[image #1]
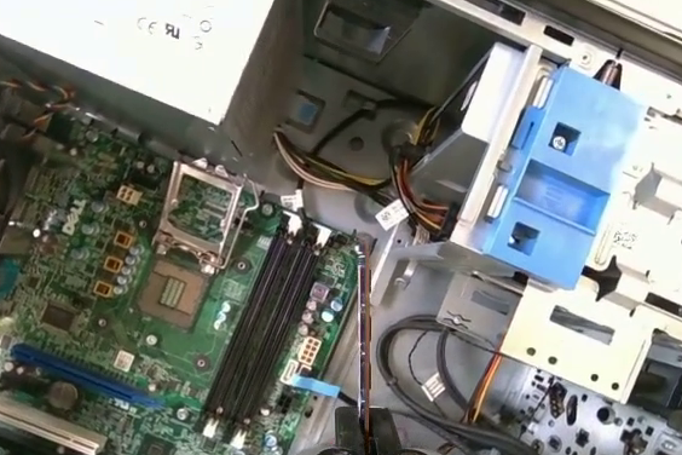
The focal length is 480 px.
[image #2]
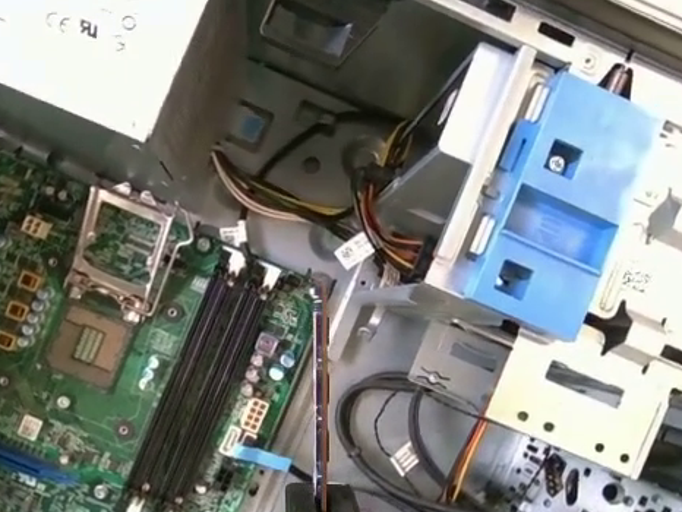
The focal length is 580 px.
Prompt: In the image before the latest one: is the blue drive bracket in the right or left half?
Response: right

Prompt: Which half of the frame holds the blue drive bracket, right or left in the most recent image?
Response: right

